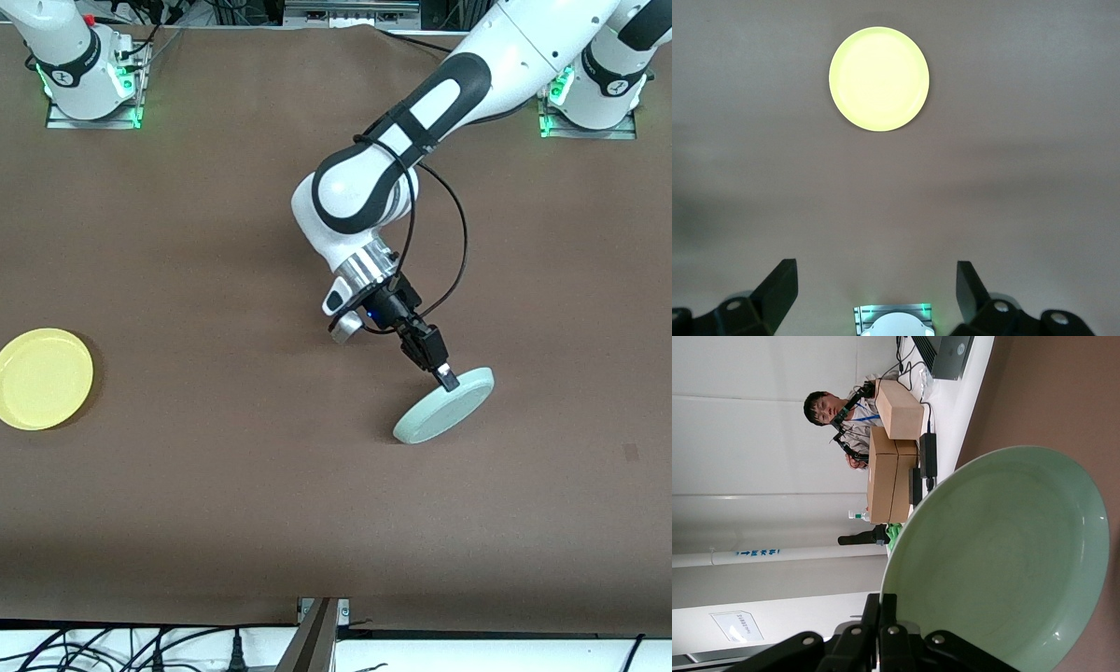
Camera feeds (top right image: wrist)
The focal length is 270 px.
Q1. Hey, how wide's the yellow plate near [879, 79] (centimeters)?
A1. That'd be about 18.7 cm.

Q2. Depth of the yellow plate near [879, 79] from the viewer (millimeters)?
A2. 512 mm from the camera.

